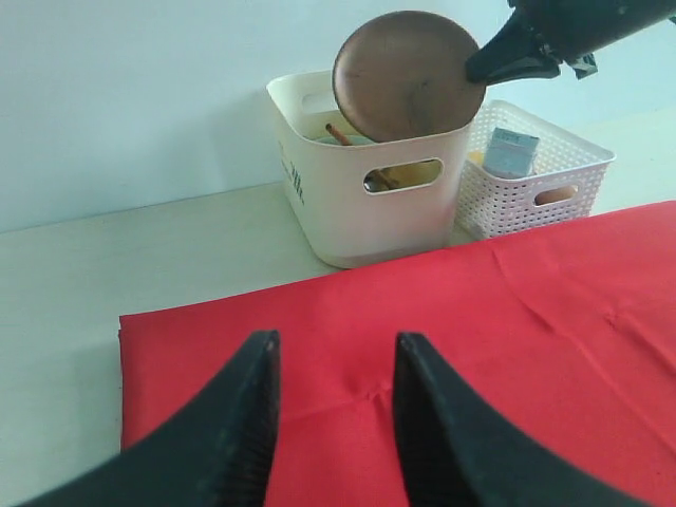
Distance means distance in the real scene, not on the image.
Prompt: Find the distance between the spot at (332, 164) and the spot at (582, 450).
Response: 0.29 meters

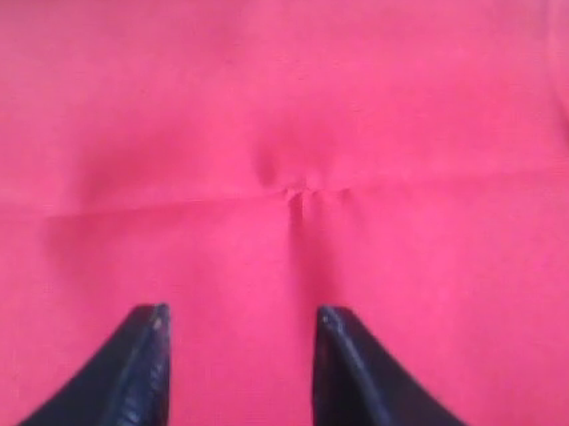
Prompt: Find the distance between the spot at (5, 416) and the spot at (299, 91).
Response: 0.22 meters

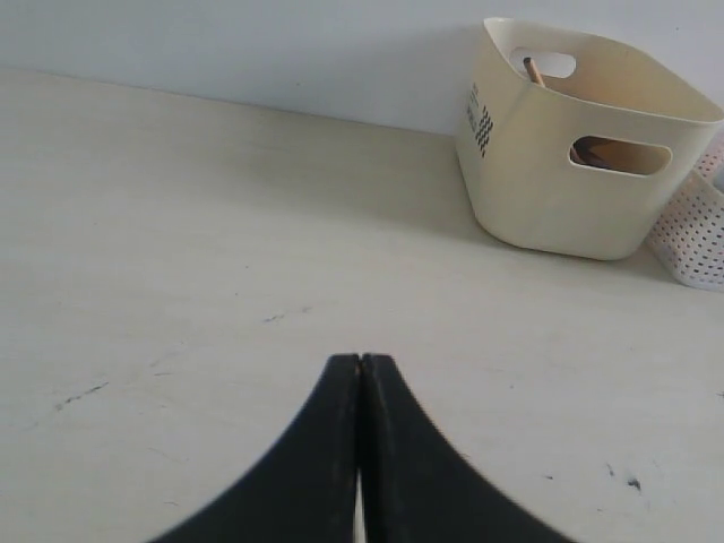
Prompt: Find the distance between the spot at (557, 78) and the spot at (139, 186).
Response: 0.46 meters

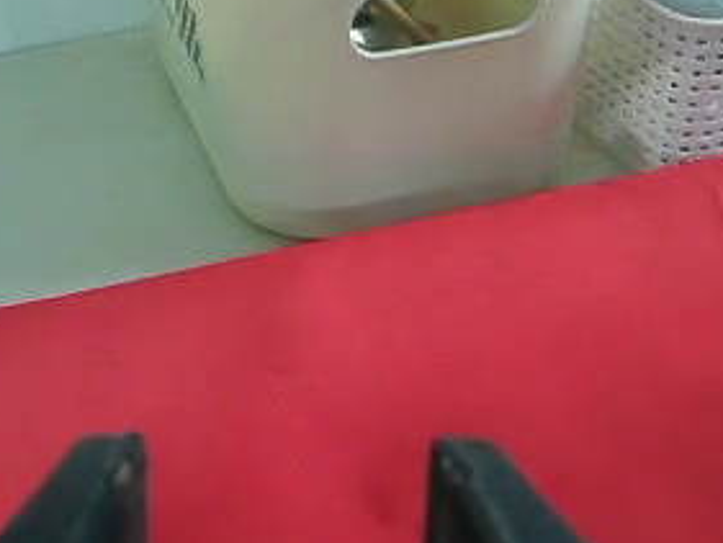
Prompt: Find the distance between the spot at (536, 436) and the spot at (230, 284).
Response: 0.13 meters

